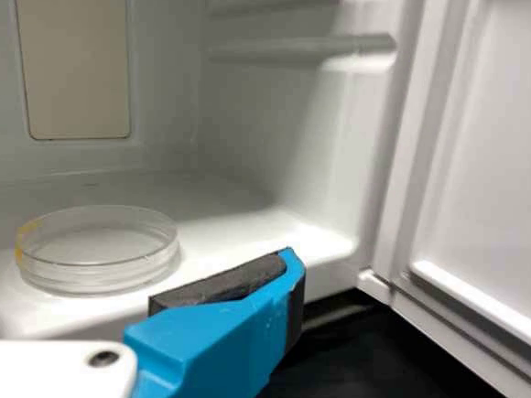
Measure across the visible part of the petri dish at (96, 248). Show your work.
True span ≈ 9.5 cm
Opposite edges: (15, 253), (179, 246)
Span in pixels = sqrt((179 - 15)^2 + (253 - 246)^2) = 164 px
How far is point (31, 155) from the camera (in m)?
0.441
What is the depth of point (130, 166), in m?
0.500
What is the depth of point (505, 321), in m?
0.203
